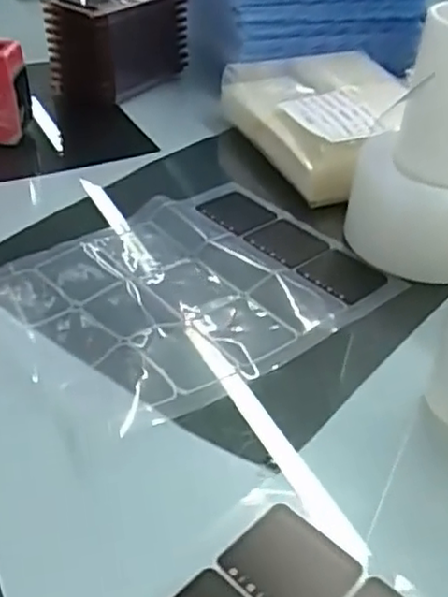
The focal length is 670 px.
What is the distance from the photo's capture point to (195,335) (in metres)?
0.44

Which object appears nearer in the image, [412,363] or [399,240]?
[412,363]

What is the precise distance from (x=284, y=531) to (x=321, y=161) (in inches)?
13.13

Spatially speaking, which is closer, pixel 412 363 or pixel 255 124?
pixel 412 363

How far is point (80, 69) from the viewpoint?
2.372ft

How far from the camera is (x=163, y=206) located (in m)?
0.56

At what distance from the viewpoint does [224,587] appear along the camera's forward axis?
11.86 inches

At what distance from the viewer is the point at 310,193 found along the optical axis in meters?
0.58

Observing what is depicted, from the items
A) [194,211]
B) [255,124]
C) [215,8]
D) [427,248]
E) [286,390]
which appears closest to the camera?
[286,390]

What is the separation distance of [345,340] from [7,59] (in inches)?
15.22

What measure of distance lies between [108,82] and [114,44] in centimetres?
4.8

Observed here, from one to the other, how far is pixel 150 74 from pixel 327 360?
0.47 metres

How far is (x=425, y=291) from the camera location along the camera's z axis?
0.50 meters

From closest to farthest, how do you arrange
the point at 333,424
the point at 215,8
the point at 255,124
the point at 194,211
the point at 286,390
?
the point at 286,390, the point at 333,424, the point at 194,211, the point at 255,124, the point at 215,8

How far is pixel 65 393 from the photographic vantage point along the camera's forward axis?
40.9 centimetres

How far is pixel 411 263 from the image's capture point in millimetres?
518

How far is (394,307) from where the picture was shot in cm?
48.5

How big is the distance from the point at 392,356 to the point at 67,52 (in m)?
0.50

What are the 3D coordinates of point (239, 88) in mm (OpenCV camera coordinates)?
(17, -214, 703)

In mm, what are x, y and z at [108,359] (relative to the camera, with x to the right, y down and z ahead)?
(-72, 39, 418)

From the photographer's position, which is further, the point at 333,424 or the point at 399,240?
the point at 399,240

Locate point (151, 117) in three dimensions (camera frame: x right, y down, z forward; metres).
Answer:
(-0.081, -0.203, 0.776)

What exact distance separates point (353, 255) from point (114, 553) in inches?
11.48
